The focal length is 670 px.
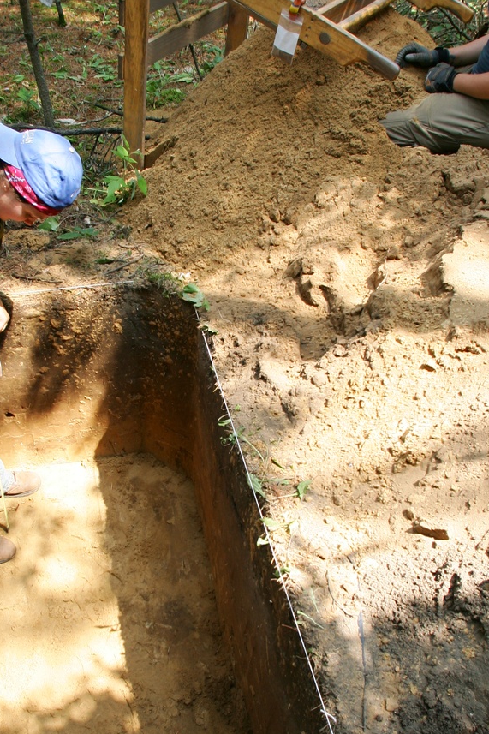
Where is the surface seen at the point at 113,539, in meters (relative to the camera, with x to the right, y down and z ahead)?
(-0.74, 0.97, 3.67)

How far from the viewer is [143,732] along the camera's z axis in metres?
2.86

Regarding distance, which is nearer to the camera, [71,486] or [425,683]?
[425,683]

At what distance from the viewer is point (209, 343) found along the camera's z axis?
332 centimetres

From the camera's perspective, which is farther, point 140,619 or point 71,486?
point 71,486

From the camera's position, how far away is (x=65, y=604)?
3327mm

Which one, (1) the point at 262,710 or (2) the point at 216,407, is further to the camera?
(2) the point at 216,407

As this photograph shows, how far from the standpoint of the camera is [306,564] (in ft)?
7.71

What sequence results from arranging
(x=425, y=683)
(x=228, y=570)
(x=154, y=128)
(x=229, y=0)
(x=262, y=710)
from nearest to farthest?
(x=425, y=683), (x=262, y=710), (x=228, y=570), (x=229, y=0), (x=154, y=128)

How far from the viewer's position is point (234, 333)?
131 inches

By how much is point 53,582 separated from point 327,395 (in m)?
1.77

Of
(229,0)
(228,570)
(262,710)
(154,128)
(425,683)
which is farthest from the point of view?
(154,128)

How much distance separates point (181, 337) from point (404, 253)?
3.96 feet

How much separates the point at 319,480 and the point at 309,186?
175 centimetres

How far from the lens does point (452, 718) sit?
1923 millimetres

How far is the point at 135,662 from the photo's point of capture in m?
3.13

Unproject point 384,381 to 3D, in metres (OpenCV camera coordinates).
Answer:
(0.57, 0.07, 2.82)

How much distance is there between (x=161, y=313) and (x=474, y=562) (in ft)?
6.84

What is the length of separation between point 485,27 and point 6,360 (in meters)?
4.38

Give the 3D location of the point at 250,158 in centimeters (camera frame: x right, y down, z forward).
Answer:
(2, -116, 390)

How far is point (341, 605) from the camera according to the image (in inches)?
87.7

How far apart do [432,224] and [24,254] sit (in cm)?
219

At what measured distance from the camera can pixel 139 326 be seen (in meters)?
3.72
